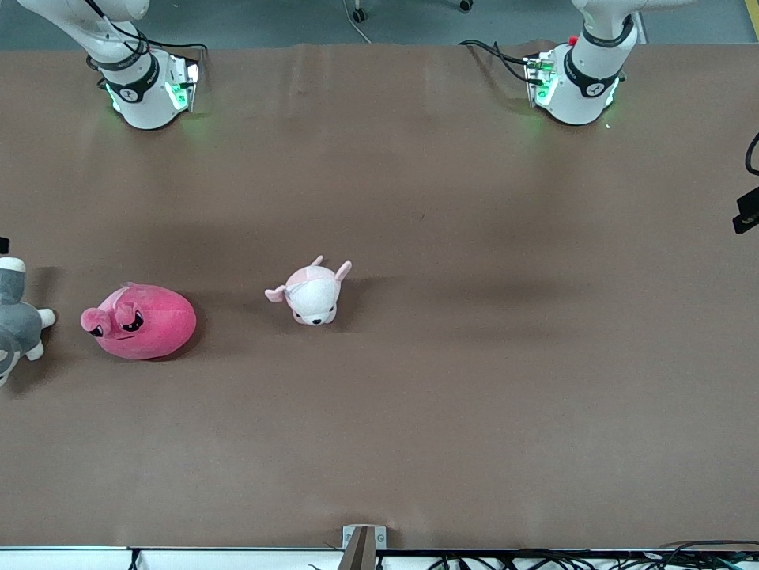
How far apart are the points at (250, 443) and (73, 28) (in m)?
0.884
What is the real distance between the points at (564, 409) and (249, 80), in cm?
108.1
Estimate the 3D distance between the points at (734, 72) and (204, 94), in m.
1.358
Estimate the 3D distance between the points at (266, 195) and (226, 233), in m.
0.130
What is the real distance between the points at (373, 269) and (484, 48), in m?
0.686
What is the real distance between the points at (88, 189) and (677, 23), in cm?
266.3
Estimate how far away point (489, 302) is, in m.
1.118
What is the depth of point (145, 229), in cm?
119.7
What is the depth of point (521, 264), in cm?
115.0
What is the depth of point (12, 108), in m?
1.317
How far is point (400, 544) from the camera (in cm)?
95.1
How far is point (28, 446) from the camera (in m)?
1.029
